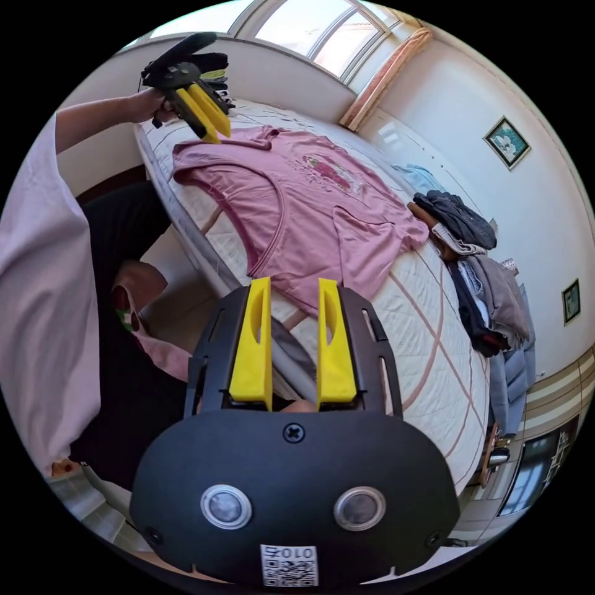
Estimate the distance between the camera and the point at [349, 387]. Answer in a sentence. The camera sees the point at [349, 387] at a depth of 63 mm.
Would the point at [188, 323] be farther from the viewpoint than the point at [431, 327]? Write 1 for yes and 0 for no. 1
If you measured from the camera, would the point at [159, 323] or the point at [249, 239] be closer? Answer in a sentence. Of the two, the point at [159, 323] and the point at [249, 239], the one nearest the camera is the point at [249, 239].
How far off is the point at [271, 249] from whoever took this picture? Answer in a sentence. Measured from the camera, the point at [271, 249] is 201 mm away.
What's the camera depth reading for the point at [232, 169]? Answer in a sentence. The camera sees the point at [232, 169] at a depth of 227 mm.
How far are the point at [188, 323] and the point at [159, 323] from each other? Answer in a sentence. Measured point to point, the point at [188, 323] and the point at [159, 323] are 130 mm apart.
